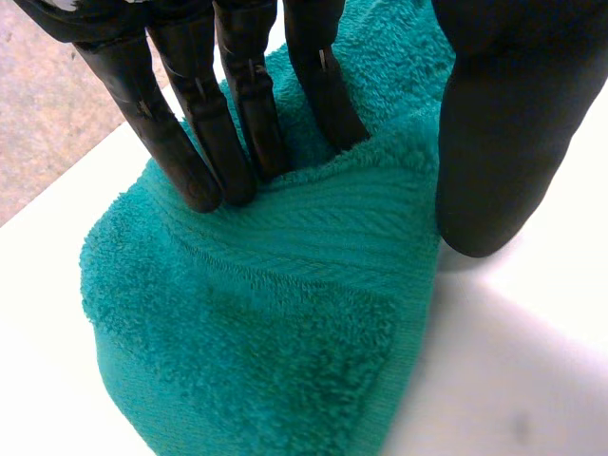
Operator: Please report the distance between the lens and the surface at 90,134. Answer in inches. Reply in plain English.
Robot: The surface at 90,134 lies at roughly 20.9 inches from the camera.
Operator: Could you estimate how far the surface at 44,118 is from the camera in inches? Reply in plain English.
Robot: The scene depth at the surface at 44,118 is 19.5 inches.
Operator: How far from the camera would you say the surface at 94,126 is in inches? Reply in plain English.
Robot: In this image, the depth of the surface at 94,126 is roughly 20.9 inches.
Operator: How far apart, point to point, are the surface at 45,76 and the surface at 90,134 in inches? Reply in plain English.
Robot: The surface at 45,76 and the surface at 90,134 are 3.4 inches apart.
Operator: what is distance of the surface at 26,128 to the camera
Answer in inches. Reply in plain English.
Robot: In this image, the depth of the surface at 26,128 is roughly 19.2 inches.
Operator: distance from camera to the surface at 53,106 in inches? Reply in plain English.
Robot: The depth of the surface at 53,106 is 19.6 inches.
